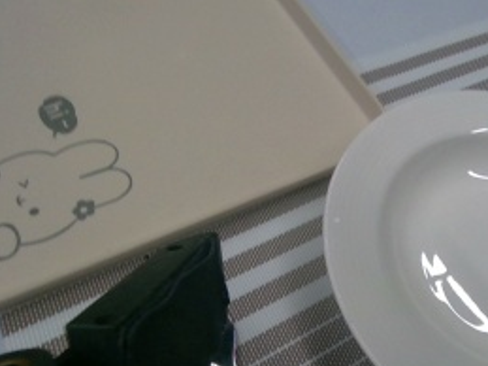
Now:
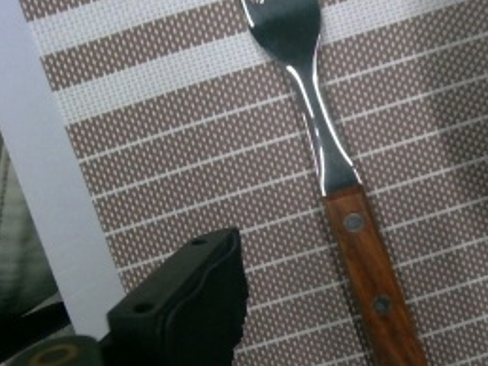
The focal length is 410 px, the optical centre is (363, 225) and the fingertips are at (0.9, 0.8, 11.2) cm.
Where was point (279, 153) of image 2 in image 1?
out of view
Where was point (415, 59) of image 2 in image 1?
[300, 340]
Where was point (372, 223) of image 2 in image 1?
out of view
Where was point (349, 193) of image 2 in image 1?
out of view
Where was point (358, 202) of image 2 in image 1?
out of view
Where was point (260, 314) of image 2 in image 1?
out of view
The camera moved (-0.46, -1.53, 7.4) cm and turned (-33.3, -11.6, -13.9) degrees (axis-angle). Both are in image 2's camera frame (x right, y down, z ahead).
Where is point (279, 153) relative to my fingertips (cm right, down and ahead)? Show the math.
Match in image 1: out of view, so can't triangulate
Depth by eye ≈ 13.5 cm
Right of the camera = (x - centre x) * depth / focal length = (279 - 363) * 13.5 / 410 = -2.8 cm
Down from the camera = (y - centre y) * depth / focal length = (153 - 225) * 13.5 / 410 = -2.4 cm
From the fingertips = (right, down, depth) - fingertips = (-2.8, -2.4, 13.5) - (0.9, 0.8, 11.2) = (-3.7, -3.2, 2.3) cm
Would closing now pinch that exact spot? no
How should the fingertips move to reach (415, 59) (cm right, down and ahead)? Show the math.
Match in image 1: (300, 340)
Lens distortion: small
Without the rotation = (300, 340) rotated by (33.3, 11.6, 13.9) degrees = (389, 88)
Shift in y = 88 - 59 = 29 px
Pixels from centre = 88 - 225 = -137 px
Depth = (focal length * move down - pixels from centre * move ahead) / shift = (410 * (-1.53) - (-137) * 7.4) / 29 = (-627.3 - (-1013.8)) / 29 = 386.5 / 29 = 13.3 cm
Right of the camera = (x - centre x) * depth / focal length = (415 - 363) * 13.3 / 410 = 1.7 cm
Down from the camera = (y - centre y) * depth / focal length = (59 - 225) * 13.3 / 410 = -5.4 cm
From the fingertips = (right, down, depth) - fingertips = (1.7, -5.4, 13.3) - (0.9, 0.8, 11.2) = (0.8, -6.2, 2.1) cm
Would closing now pinch that exact spot? no
